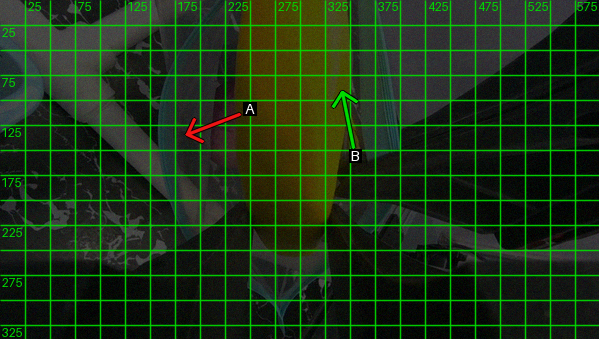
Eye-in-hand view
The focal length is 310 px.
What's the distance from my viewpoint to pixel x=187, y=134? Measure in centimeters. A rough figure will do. 15 cm
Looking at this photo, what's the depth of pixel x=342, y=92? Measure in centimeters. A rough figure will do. 9 cm
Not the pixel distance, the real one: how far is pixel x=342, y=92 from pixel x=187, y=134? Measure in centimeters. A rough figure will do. 9 cm
